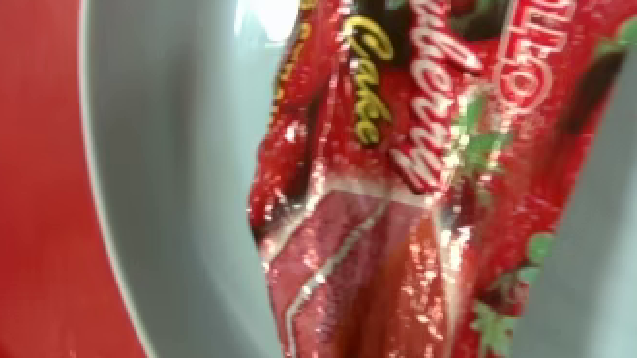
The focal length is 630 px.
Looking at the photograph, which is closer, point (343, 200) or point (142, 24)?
point (343, 200)

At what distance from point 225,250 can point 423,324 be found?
0.042m

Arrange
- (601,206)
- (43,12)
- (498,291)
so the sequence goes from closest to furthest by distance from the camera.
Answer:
(498,291), (601,206), (43,12)

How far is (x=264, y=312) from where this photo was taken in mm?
103

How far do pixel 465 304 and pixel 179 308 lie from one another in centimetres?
4.8

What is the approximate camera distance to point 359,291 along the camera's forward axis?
7.3 centimetres

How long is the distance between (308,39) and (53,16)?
6.0 cm

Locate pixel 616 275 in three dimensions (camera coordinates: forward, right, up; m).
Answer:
(0.095, 0.046, -0.015)

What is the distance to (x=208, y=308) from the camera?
0.332 ft

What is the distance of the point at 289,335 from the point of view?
7.4 cm

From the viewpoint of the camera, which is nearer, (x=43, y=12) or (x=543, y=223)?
(x=543, y=223)

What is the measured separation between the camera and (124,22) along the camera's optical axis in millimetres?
96

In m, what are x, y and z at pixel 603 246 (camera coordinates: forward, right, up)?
(0.095, 0.044, -0.010)

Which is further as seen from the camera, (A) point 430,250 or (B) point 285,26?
(B) point 285,26

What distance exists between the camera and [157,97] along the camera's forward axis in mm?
100

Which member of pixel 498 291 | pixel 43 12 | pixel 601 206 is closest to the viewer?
pixel 498 291

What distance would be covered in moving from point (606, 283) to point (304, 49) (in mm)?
58

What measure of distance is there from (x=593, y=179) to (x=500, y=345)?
0.036 metres

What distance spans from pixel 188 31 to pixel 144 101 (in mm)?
13

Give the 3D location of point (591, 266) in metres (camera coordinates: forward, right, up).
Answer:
(0.096, 0.042, -0.014)

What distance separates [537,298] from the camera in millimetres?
98

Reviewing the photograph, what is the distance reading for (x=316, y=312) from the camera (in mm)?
73

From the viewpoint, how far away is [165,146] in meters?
0.100
